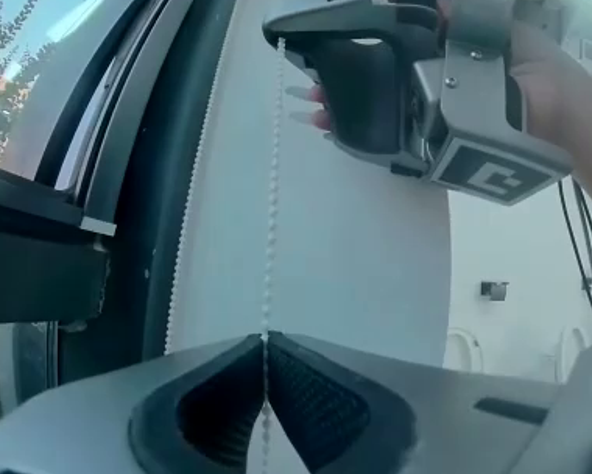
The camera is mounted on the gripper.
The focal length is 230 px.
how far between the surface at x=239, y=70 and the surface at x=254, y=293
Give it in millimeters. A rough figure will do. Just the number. 238
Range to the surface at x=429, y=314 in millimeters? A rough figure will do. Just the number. 156
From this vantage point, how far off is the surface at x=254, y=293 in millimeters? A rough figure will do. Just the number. 184
